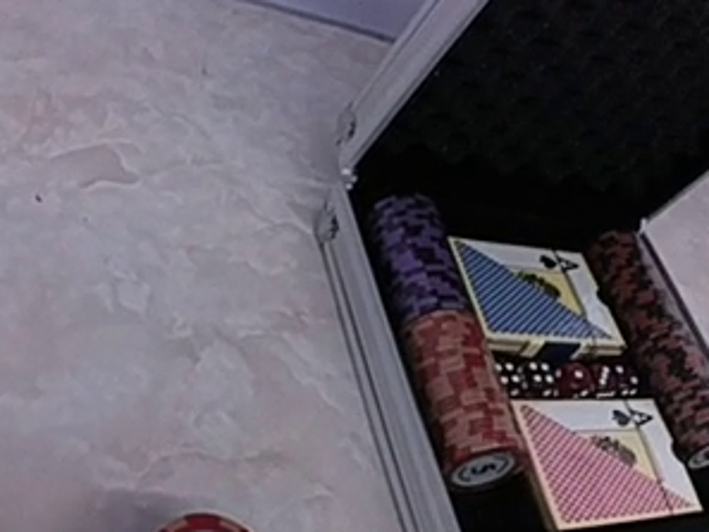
(1) Is the silver case @ <387, 418> located more distant from the camera compared to the point at <25, 514>?
Solution: Yes
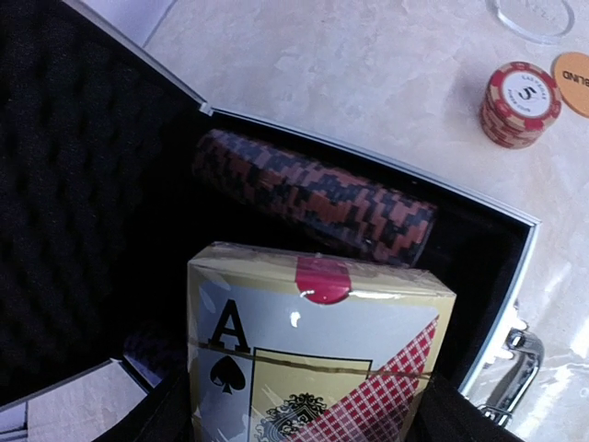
(2) Is the red card deck @ <317, 358> located more distant from the camera compared to the point at <445, 259>?
Solution: No
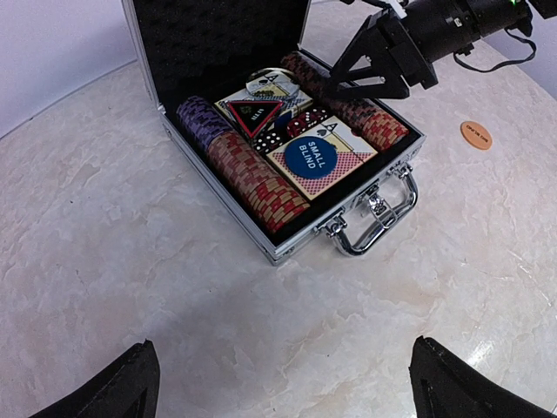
(3) Is the point at <469, 23> located more distant from the camera compared to the point at <165, 226>?
Solution: No
